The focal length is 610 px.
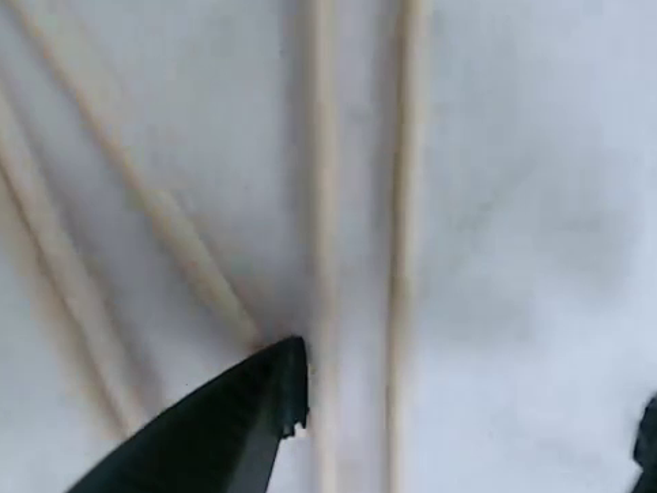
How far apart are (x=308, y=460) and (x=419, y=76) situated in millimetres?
91

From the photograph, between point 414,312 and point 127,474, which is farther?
point 414,312

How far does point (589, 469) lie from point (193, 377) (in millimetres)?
100

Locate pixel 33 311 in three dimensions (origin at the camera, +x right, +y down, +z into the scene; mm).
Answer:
(-63, 14, 133)

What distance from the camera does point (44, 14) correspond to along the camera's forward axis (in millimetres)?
116

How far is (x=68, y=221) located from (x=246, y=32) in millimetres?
53

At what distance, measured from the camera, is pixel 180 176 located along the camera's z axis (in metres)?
0.13

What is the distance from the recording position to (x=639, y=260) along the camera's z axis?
13.8cm

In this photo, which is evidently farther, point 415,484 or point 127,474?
point 415,484

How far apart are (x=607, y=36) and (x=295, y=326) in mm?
88

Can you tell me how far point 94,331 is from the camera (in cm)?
13.5

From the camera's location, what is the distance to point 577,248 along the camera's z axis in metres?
0.14

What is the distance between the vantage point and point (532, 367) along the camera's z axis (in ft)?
0.47

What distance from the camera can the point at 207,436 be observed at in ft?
0.33

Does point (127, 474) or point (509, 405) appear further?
point (509, 405)

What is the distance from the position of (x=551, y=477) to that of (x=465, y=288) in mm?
56

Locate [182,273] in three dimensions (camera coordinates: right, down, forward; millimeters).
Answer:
(-31, 6, 132)

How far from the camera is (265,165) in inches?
5.01

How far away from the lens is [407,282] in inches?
5.31

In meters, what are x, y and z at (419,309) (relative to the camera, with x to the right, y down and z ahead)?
(0.020, 0.014, 0.137)

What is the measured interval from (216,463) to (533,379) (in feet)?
0.27
